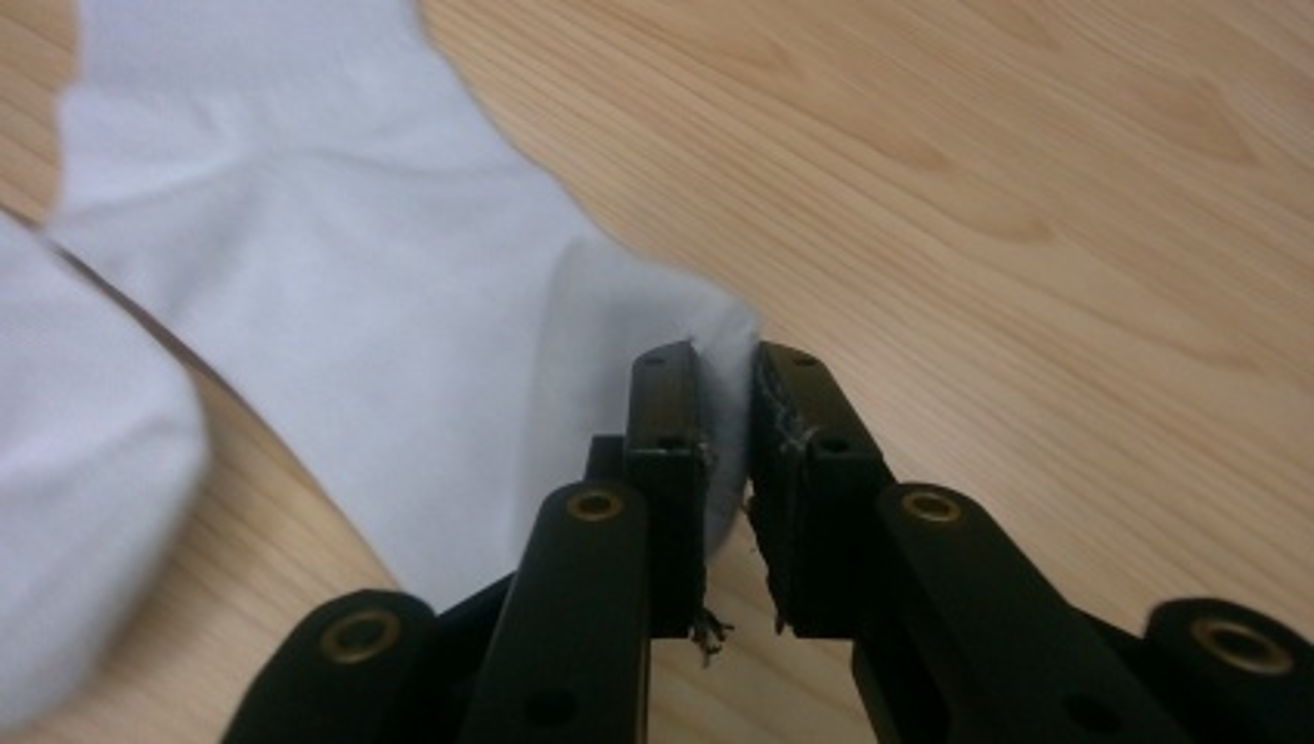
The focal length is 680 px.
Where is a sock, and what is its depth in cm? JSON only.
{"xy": [302, 203], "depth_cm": 15.0}
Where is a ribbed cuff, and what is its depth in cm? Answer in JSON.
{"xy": [199, 44], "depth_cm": 15.5}
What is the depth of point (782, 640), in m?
0.14
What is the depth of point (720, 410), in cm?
10.3
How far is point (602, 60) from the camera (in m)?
0.17
